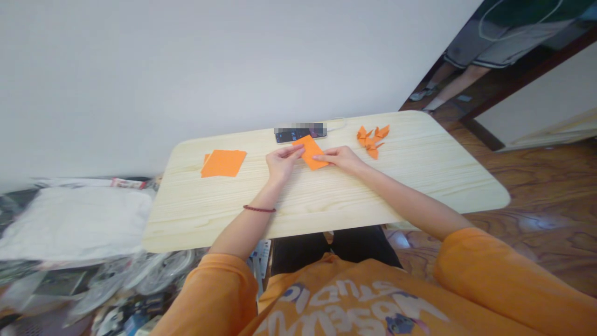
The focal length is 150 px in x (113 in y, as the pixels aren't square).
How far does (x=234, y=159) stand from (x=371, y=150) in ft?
1.212

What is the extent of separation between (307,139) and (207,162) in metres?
0.296

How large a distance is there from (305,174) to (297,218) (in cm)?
13.4

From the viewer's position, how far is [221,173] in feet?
1.280

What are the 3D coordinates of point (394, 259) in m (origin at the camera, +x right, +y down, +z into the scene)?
(0.253, 0.324, 0.405)

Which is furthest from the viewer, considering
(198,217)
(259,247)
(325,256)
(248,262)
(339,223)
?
(259,247)

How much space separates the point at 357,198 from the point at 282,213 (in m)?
0.164

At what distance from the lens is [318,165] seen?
348 mm

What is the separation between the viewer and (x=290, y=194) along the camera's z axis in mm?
342

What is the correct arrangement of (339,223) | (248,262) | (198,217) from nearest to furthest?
(339,223) → (198,217) → (248,262)

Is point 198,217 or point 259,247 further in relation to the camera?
point 259,247

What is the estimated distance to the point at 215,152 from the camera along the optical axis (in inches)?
16.94

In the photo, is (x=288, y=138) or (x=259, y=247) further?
(x=259, y=247)

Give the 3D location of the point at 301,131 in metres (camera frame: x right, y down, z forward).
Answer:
(0.000, -0.150, 0.437)

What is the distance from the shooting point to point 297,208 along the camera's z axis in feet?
1.051

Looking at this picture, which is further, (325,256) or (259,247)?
(259,247)

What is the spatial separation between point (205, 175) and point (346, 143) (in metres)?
0.400

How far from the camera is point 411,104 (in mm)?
1509

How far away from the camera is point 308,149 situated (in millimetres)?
341

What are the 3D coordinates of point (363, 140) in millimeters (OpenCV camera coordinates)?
(166, -103, 400)

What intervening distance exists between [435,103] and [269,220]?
170.4cm

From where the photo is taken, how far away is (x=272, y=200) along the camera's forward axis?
0.302 meters

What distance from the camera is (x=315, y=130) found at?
0.422 meters
